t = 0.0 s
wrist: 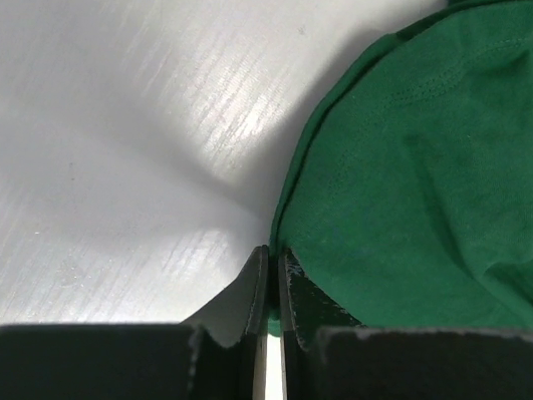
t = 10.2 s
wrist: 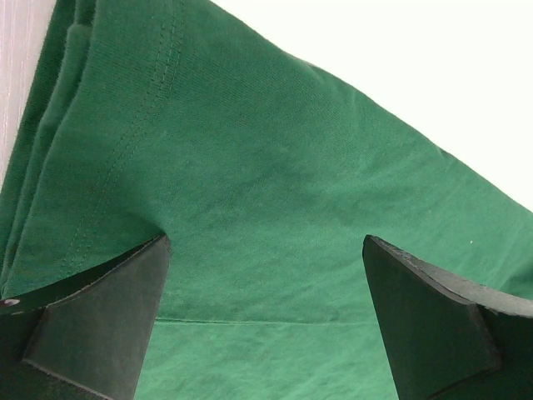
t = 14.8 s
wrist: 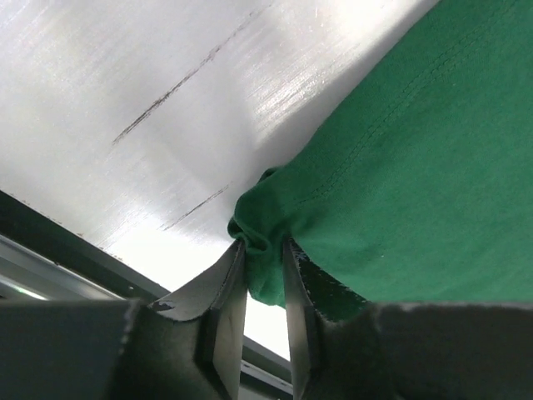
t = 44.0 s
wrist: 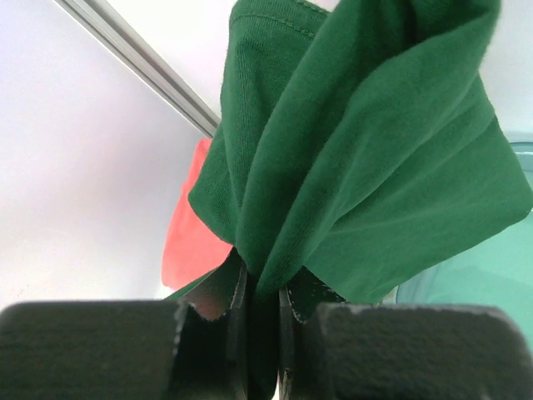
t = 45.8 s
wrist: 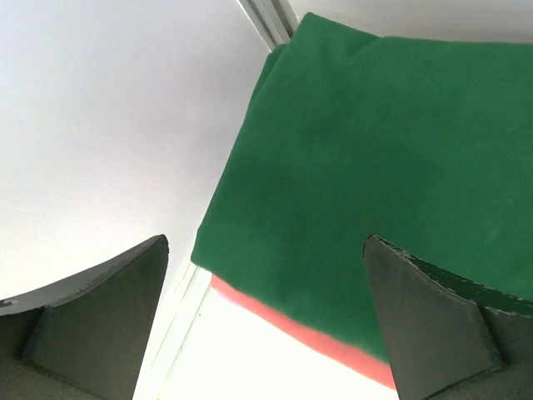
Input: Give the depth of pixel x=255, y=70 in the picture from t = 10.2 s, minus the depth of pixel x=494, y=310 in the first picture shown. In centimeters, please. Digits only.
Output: -9.1
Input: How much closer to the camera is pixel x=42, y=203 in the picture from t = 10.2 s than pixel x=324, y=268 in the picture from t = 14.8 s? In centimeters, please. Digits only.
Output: 4.1
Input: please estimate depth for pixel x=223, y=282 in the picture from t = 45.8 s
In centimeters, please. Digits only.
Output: 26.3
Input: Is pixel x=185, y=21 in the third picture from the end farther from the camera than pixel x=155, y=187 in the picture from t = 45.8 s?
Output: no
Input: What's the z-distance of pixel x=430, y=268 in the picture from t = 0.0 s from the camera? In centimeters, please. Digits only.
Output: 19.4
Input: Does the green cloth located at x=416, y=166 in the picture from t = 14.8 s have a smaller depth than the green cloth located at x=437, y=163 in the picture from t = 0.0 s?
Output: yes
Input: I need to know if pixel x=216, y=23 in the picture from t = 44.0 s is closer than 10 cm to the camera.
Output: no
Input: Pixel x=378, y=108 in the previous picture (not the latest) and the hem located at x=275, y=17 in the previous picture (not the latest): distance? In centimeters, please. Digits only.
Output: 4.3
